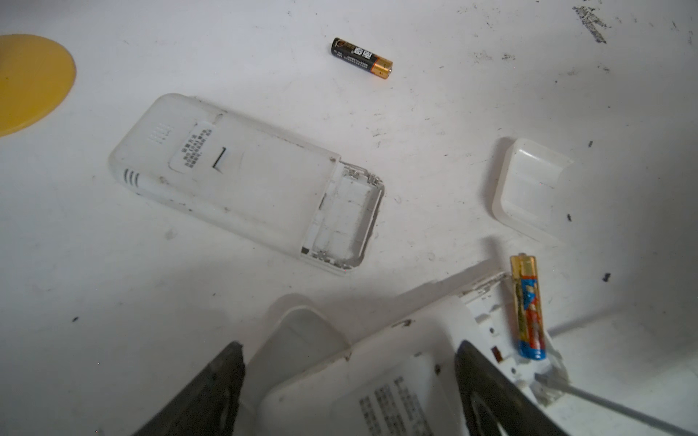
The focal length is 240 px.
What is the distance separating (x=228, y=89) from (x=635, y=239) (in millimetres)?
260

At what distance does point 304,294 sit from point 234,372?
1.55 inches

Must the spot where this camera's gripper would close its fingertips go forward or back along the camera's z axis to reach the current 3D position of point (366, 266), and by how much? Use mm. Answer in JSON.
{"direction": "forward", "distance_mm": 30}

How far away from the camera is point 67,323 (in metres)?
0.10

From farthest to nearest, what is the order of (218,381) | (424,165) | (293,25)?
(293,25), (424,165), (218,381)

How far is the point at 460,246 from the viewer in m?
0.13

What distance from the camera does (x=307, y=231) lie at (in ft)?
0.37

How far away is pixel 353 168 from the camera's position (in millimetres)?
132

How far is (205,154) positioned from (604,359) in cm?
21.6

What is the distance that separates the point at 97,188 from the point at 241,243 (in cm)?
8.0

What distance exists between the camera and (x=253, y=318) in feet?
0.37

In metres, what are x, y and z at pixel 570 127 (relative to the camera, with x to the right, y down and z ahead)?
(0.155, -0.055, 0.170)

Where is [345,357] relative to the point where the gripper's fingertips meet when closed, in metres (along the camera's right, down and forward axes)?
(0.000, 0.004, 0.005)

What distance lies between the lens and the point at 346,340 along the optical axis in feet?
0.37

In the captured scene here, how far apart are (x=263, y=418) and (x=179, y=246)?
8.1 centimetres

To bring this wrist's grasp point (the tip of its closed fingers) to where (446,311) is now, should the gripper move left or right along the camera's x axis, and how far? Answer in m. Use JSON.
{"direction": "right", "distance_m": 0.043}

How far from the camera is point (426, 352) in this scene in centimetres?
9.9

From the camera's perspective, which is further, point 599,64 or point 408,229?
point 599,64

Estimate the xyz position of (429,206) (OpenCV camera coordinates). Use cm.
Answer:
(4.6, -0.3, 13.8)

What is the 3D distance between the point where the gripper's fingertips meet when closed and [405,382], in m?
0.03

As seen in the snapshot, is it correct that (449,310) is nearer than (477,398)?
No

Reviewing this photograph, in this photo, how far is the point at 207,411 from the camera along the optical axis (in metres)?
0.07

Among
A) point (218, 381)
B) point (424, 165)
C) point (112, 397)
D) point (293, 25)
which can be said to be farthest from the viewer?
point (293, 25)

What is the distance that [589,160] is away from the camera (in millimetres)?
161

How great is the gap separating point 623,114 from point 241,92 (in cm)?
27.1

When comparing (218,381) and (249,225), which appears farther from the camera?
(249,225)

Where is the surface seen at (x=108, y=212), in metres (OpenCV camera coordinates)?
(-0.120, 0.000, 0.122)
